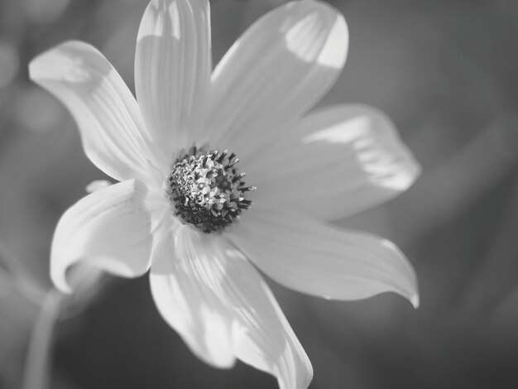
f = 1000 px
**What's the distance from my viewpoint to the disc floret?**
5.7 in

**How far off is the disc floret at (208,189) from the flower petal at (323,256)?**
0.8 in

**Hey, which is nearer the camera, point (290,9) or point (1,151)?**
Point (290,9)

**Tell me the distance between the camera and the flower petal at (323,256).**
5.5 in

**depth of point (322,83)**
5.5 in

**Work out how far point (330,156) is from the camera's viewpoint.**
5.7 in

